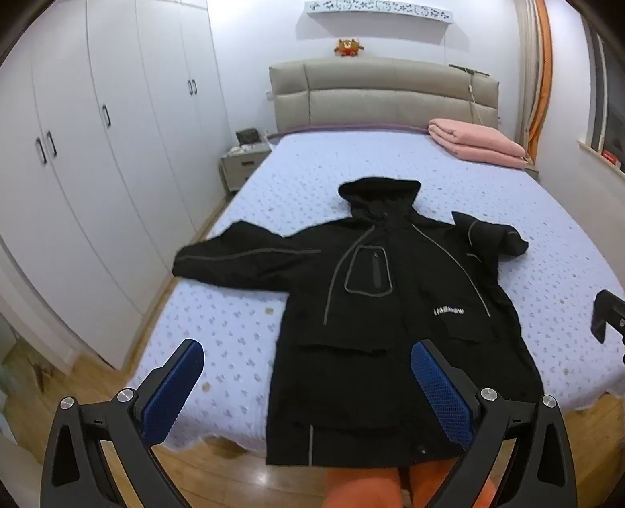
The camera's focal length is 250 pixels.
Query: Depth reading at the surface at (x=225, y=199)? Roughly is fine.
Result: 207 cm
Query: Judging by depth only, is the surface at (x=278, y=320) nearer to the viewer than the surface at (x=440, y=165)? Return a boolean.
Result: True
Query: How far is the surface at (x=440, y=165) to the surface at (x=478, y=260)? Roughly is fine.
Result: 79 cm
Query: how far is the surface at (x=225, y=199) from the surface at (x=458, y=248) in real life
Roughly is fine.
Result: 193 cm
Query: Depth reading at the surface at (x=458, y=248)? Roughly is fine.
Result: 61 cm
